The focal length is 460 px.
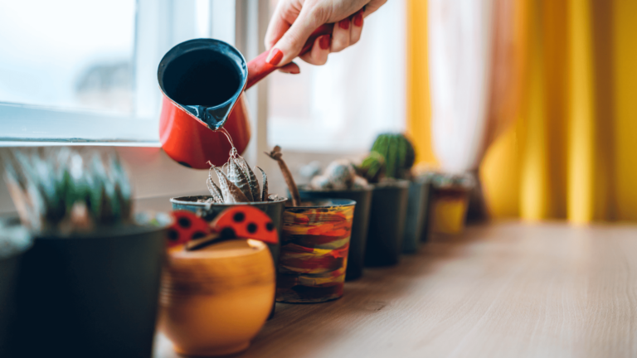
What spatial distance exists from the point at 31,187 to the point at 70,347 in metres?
0.12

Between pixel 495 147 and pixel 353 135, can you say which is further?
pixel 495 147

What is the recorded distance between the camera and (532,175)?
74.6 inches

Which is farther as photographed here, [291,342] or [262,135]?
[262,135]

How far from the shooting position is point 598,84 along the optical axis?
5.85 ft

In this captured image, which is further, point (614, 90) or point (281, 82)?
point (614, 90)

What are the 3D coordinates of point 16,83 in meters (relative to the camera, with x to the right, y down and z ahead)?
(-0.39, -0.12, 0.60)

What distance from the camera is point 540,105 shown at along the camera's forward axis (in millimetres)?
1850

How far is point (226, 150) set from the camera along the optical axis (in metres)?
0.61

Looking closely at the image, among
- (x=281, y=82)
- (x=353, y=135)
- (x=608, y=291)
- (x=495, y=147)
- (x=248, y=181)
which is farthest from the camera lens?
(x=495, y=147)

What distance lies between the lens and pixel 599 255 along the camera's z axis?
0.95m

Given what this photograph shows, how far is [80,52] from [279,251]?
455 millimetres

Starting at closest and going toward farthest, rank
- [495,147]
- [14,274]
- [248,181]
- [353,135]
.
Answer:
[14,274] < [248,181] < [353,135] < [495,147]

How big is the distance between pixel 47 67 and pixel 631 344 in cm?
79

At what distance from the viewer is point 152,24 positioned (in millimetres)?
775

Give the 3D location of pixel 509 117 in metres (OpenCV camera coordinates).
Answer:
(0.68, -0.22, 1.62)

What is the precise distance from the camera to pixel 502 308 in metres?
0.57

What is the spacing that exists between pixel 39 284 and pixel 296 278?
0.32 meters

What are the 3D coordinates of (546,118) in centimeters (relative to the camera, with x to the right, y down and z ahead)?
(92, -24, 185)

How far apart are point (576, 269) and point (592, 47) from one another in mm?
1304

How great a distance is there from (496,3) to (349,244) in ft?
4.33

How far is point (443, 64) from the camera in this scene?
1.64 metres

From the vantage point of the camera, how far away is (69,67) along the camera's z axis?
68 centimetres
